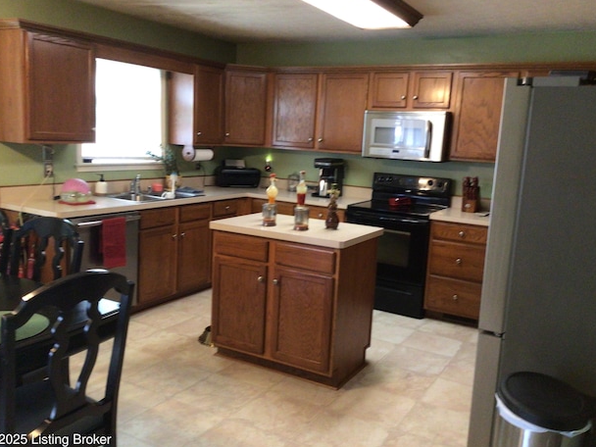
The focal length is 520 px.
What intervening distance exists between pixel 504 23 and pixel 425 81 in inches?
31.1

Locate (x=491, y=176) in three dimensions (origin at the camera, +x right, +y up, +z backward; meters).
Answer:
(1.73, 0.42, -4.66)

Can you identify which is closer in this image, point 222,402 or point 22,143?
point 222,402

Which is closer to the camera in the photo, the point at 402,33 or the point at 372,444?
the point at 372,444

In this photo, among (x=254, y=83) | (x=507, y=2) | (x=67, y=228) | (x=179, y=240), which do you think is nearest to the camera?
(x=67, y=228)

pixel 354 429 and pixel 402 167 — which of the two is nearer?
pixel 354 429

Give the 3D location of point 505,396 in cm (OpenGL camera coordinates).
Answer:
(65, -54, -162)

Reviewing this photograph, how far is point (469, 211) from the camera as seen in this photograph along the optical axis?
4.52m

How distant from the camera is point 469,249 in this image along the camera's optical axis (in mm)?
4171

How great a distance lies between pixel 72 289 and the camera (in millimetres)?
1551

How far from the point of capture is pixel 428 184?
16.0ft

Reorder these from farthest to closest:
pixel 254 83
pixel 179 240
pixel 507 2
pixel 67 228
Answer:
pixel 254 83 > pixel 179 240 > pixel 507 2 > pixel 67 228

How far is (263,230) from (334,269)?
1.67ft

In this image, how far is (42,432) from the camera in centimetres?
163

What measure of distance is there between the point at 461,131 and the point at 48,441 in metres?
3.85

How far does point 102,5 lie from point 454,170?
3.30m

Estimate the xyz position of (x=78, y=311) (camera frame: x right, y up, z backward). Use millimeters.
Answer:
(-841, -337, -2004)

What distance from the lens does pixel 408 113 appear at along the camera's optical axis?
460 centimetres

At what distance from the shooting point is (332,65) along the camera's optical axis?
17.4ft

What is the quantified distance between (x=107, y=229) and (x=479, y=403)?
2.81 metres

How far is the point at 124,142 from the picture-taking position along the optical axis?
4.70 m

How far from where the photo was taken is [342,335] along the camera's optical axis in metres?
3.09

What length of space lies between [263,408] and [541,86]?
6.92 feet
